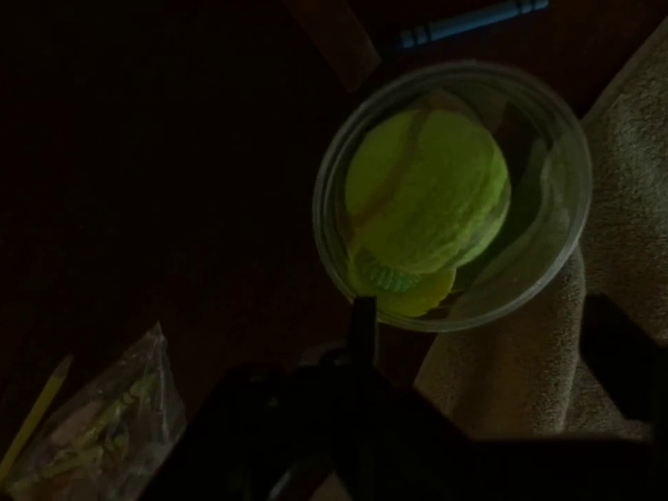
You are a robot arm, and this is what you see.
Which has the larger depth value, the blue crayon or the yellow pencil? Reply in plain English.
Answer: The yellow pencil is further away.
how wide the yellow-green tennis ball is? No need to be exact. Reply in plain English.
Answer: roughly 0.06 m
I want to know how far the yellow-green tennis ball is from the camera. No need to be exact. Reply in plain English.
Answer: The camera is 0.17 m from the yellow-green tennis ball.
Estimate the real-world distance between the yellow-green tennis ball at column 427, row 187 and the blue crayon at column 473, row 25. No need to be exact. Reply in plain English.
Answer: Estimated: 0.12 m.
